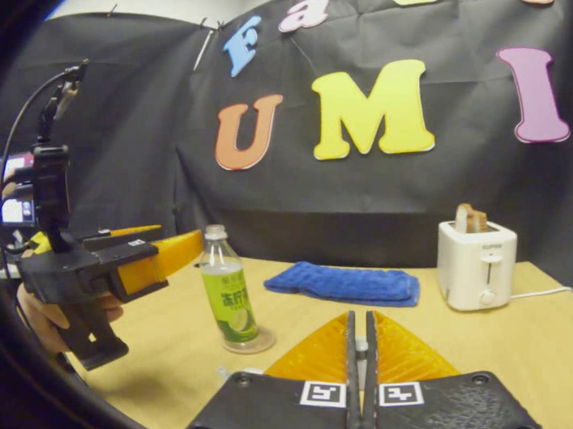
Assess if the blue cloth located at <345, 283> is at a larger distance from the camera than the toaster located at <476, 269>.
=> yep
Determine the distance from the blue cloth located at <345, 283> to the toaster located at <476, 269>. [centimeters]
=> 30.2 cm or so.
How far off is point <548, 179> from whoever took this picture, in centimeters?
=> About 36.8 cm.
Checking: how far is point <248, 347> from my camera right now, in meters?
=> Approximately 0.368 m.
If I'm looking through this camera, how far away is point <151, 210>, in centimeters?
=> It's about 112.7 cm away.
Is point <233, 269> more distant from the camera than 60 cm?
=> nope
